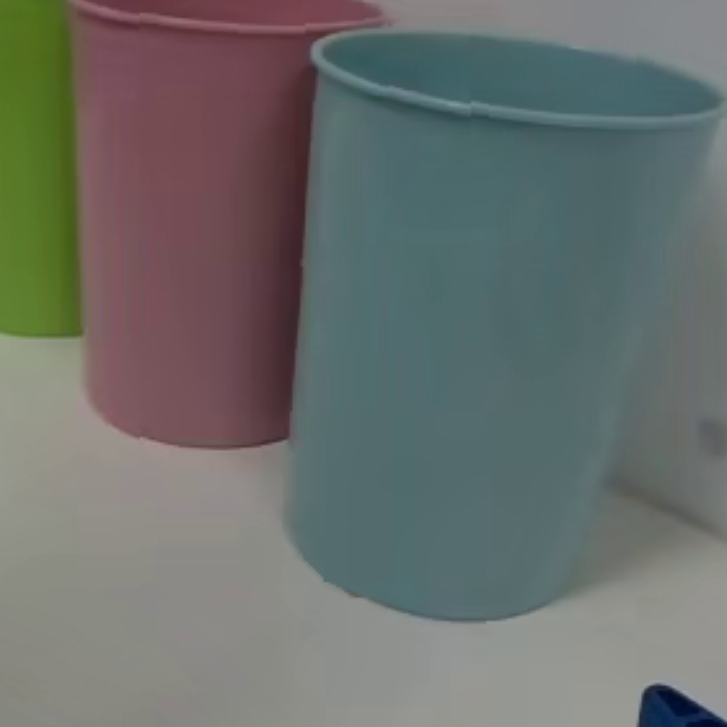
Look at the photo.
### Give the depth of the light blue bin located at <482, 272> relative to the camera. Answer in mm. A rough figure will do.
372

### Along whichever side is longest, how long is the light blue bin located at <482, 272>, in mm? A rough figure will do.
265

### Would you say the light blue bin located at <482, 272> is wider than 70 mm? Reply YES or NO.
YES.

